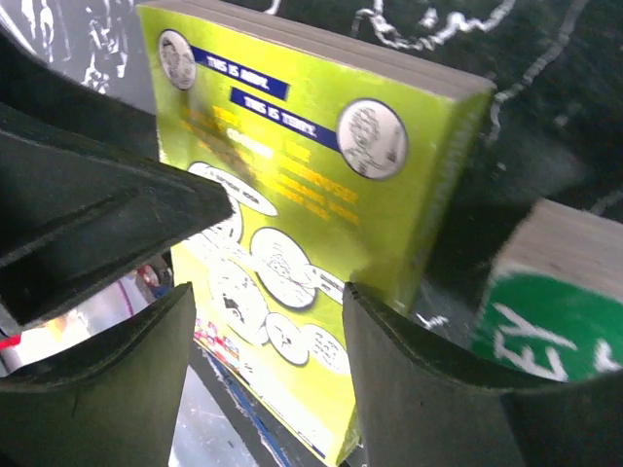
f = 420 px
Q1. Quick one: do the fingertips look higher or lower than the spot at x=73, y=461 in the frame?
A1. Higher.

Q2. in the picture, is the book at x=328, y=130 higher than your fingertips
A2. Yes.

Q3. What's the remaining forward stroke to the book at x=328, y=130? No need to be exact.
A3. About 2 centimeters.

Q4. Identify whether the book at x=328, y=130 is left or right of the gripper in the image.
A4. Right.

